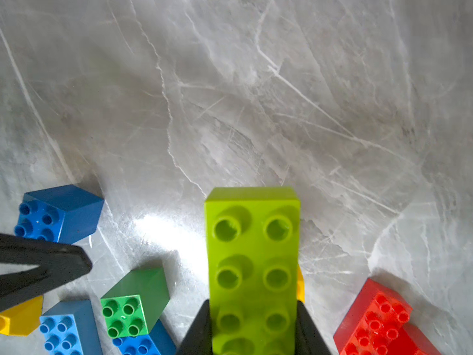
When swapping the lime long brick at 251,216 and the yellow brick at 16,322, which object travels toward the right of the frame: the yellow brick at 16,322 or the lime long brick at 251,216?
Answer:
the yellow brick
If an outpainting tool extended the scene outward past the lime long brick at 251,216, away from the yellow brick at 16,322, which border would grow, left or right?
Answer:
right
